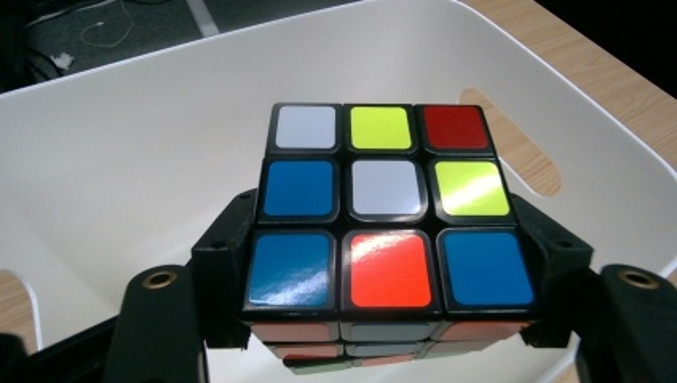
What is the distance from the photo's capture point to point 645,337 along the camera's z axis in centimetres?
5.2

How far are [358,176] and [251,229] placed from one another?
2.9cm

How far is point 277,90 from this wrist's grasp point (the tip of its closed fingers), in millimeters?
121

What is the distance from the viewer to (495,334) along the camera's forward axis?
0.256 ft

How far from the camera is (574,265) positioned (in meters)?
0.069

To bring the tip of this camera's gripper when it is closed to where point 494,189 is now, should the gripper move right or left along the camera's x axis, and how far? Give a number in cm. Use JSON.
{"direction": "right", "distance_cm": 2.8}

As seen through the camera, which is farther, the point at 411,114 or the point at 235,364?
the point at 235,364

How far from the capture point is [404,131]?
0.311ft

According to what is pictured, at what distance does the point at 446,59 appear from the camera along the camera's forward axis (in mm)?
218

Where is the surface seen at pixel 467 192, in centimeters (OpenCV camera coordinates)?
(3.1, 0.0, 8.4)

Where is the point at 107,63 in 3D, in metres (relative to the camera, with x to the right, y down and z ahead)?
(-0.881, -0.492, 1.311)

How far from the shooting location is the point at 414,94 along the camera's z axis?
24.9 cm

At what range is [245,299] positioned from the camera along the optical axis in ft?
0.232

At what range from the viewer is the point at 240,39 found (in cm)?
17.1

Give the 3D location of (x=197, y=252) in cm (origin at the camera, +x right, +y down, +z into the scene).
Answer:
(-2.8, 1.2, 6.9)

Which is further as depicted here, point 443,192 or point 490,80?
point 490,80

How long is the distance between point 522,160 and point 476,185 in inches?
11.21

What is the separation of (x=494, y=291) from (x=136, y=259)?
23.9 cm

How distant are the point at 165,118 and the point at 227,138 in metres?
0.038

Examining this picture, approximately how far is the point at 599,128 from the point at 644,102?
0.325 m

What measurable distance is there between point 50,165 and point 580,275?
0.691 feet

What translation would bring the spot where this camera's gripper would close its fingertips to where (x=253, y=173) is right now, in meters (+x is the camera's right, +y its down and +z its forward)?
(-0.070, -0.021, 0.130)

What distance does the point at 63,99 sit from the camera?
5.84 inches

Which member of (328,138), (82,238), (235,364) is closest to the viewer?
(328,138)

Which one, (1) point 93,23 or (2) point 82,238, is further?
(1) point 93,23

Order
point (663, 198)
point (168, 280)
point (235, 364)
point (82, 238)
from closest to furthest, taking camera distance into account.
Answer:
point (168, 280)
point (663, 198)
point (82, 238)
point (235, 364)

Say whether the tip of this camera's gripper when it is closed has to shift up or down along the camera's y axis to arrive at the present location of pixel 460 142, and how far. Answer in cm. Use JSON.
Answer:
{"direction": "up", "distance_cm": 2.1}
